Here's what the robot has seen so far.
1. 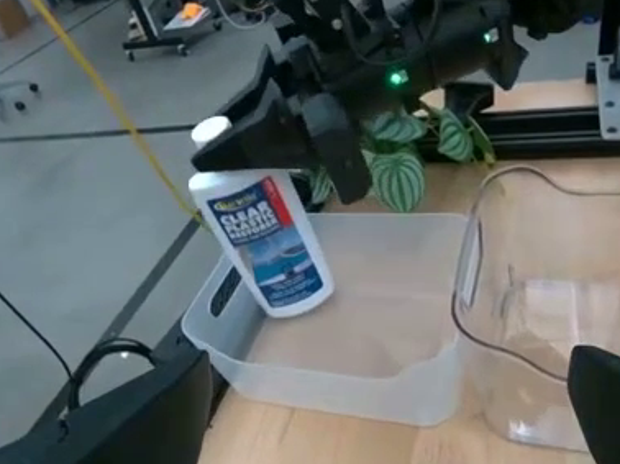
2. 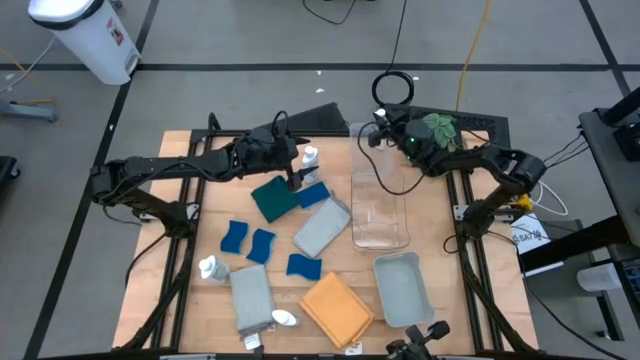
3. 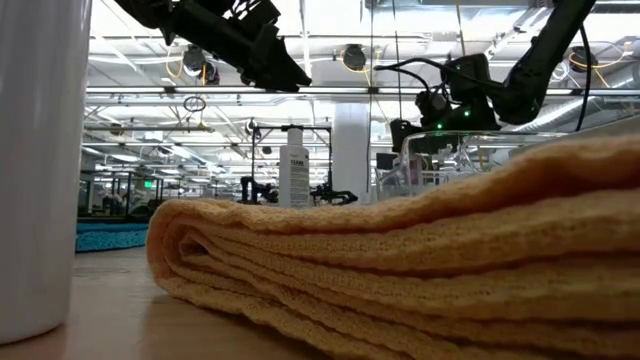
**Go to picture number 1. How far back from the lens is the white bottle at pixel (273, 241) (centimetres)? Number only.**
40.5

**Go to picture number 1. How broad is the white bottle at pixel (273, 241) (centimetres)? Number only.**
6.7

